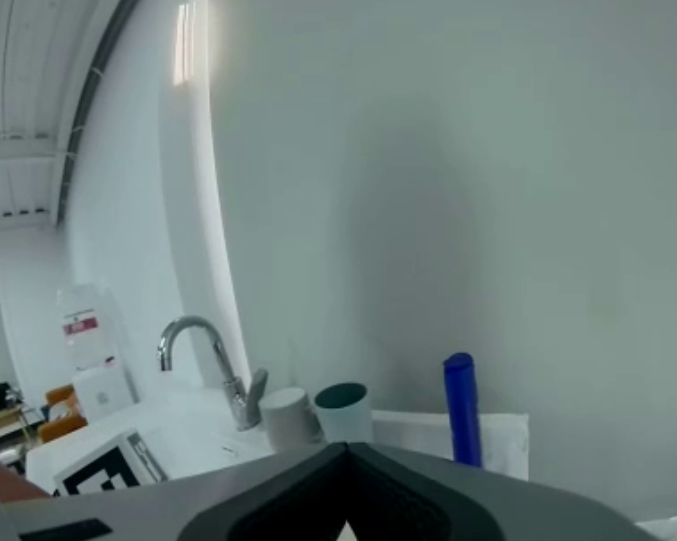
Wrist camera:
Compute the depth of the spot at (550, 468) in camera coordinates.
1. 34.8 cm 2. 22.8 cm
1
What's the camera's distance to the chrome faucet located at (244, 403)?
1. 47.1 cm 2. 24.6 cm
1
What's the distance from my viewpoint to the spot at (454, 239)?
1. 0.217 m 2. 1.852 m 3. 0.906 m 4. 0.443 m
4
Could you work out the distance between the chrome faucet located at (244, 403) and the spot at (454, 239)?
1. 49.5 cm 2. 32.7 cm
1
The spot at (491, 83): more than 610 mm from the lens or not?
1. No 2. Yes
1
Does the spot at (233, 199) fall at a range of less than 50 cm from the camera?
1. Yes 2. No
2
